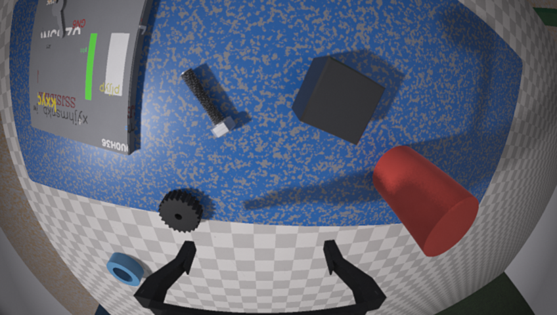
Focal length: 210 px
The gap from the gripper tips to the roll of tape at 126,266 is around 20 cm.
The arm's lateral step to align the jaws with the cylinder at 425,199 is 11 cm right.
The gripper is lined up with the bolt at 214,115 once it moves 3 cm left and 9 cm up.
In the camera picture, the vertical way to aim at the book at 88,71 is up.
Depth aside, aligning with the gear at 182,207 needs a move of 7 cm left and 1 cm up.
